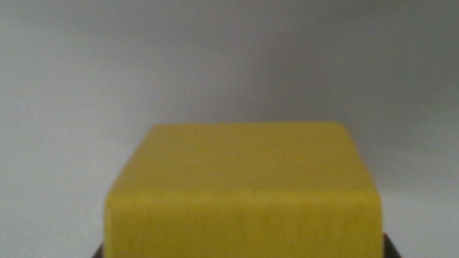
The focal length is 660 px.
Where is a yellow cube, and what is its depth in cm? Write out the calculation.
Position in the image: (269, 203)
Endpoints: (106, 203), (380, 203)
Apparent span = 380 - 106 = 274 px
Real span ≈ 4.0 cm
Depth = focal length * real span / apparent span = 660 * 4.0 / 274 = 9.6 cm
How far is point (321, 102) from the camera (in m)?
0.18
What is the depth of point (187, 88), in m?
0.18
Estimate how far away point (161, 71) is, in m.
0.18
